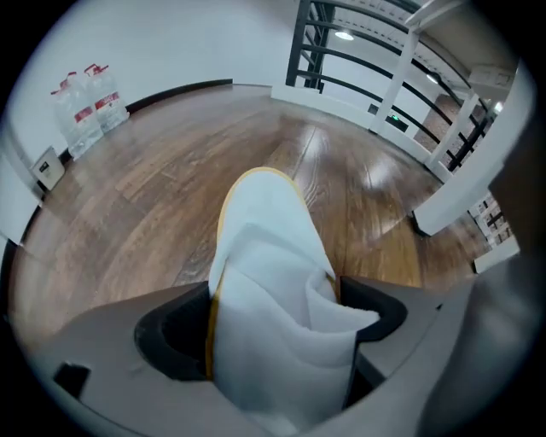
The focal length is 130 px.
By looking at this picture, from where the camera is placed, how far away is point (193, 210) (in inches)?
5.42

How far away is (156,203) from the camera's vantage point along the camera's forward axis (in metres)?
0.137

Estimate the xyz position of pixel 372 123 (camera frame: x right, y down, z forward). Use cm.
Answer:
(64.0, -62.5, 61.0)

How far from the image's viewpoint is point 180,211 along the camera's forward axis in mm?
135

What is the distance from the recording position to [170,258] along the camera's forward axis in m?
0.104

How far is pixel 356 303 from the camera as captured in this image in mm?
71

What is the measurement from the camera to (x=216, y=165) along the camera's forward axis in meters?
0.190

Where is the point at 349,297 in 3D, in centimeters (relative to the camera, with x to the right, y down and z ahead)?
(5.5, 5.9, 7.8)

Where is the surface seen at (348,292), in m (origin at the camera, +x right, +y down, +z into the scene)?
(0.054, 0.055, 0.080)

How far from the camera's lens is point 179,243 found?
0.113 m

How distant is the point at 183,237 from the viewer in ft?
0.387

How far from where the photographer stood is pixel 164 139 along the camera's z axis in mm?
240
